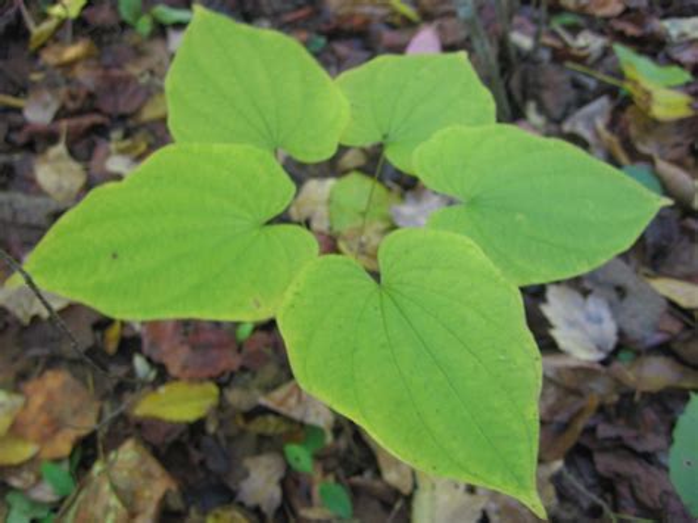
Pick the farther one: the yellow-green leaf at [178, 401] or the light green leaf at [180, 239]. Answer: In terms of distance to the camera, between the yellow-green leaf at [178, 401] and the light green leaf at [180, 239] the larger belongs to the yellow-green leaf.
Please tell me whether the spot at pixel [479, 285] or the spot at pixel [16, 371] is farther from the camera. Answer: When the spot at pixel [479, 285] and the spot at pixel [16, 371] are compared by camera distance, the farther is the spot at pixel [16, 371].
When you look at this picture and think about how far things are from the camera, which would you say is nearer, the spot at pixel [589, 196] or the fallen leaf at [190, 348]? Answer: Comparing how far the spot at pixel [589, 196] and the fallen leaf at [190, 348] are from the camera, the nearer is the spot at pixel [589, 196].
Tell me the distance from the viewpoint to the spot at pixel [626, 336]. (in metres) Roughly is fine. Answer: Seen from the camera, the spot at pixel [626, 336] lies at a depth of 0.36 m.
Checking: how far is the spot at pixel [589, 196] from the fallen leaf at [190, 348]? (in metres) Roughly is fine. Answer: The estimated distance from the fallen leaf at [190, 348] to the spot at pixel [589, 196] is 0.17 m.
